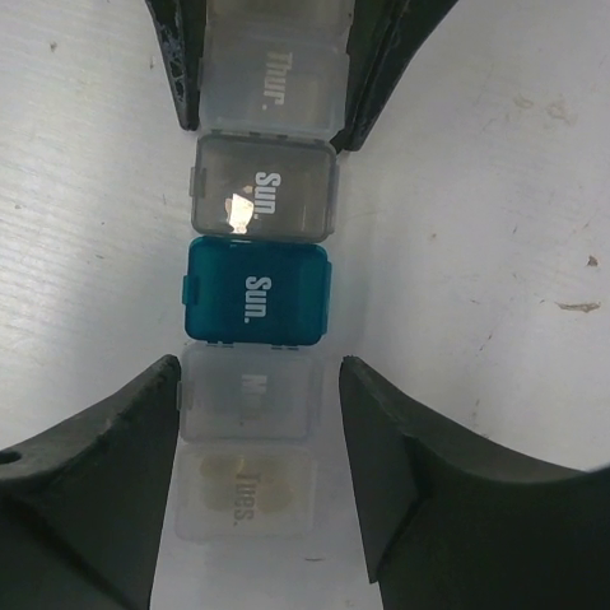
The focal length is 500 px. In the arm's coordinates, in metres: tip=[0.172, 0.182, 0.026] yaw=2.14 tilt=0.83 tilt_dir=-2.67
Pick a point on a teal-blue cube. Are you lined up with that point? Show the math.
Teal-blue cube: at (248, 292)
Spot straight below the gripper: (262, 367)
Gap right in the image: about -0.005 m
Gap up in the image: about 0.023 m
Image right, in the arm's axes = (cos(yaw), sin(yaw)) = (cos(2.14), sin(2.14)) = (-0.539, 0.842)
Image up, in the arm's axes = (-sin(yaw), cos(yaw)) = (-0.842, -0.539)
Move = gap right * image right + gap up * image up = -0.005 * (-0.539, 0.842) + 0.023 * (-0.842, -0.539) = (-0.017, -0.017) m
Target = tip + move = (0.172, 0.182) + (-0.017, -0.017) = (0.155, 0.165) m
Distance to move = sqrt((-0.017)^2 + (-0.017)^2) = 0.024 m
Lined up (within 0.02 m)? 0.024 >= 0.02, so no
